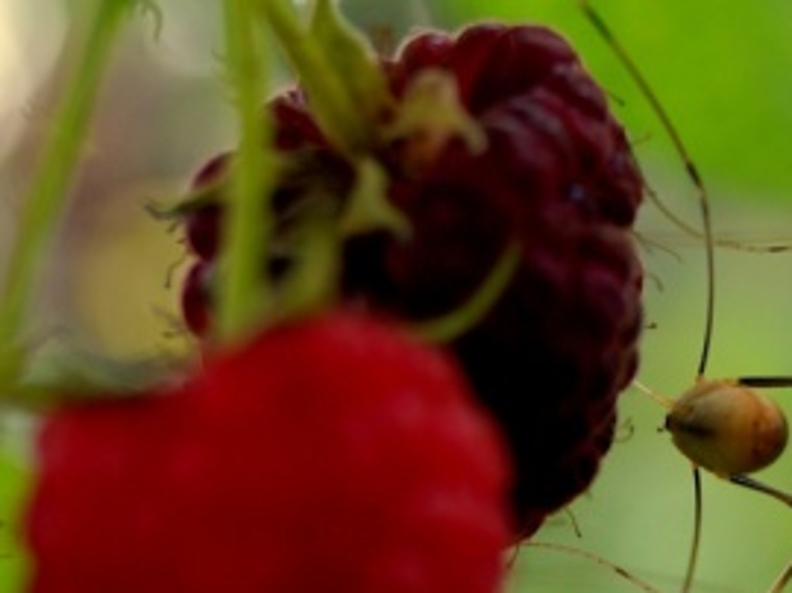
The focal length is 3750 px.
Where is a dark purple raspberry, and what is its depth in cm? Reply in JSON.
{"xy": [470, 230], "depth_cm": 15.1}
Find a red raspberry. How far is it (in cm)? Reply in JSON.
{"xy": [280, 579], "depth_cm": 13.2}
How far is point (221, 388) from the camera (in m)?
0.134
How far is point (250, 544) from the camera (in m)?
0.132
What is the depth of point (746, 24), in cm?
20.9
